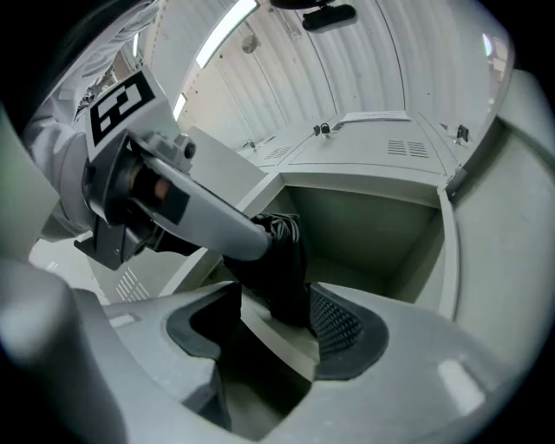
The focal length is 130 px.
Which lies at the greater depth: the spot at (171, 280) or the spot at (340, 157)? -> the spot at (340, 157)
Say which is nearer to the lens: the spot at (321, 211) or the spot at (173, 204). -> the spot at (173, 204)
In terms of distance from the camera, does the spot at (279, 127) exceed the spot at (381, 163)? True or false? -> true
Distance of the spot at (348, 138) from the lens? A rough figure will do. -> 23 cm
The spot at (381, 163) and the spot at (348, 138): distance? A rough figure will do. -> 13 cm
